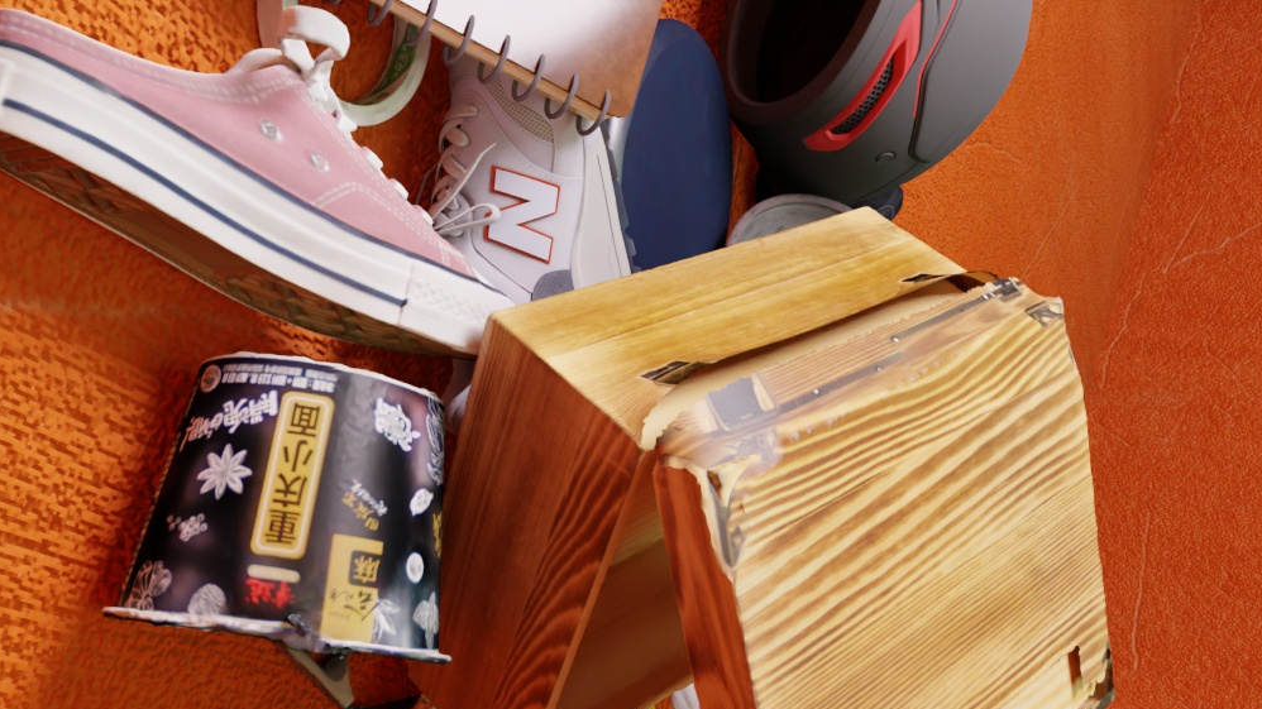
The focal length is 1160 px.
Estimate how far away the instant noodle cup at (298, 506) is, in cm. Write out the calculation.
Edges: (105, 608), (439, 608)
True size ≈ 13.9 cm
Apparent size = 439 − 105 = 334 px
Depth = focal length × true size ÷ apparent size = 1160 × 13.9 ÷ 334 = 48.3 cm
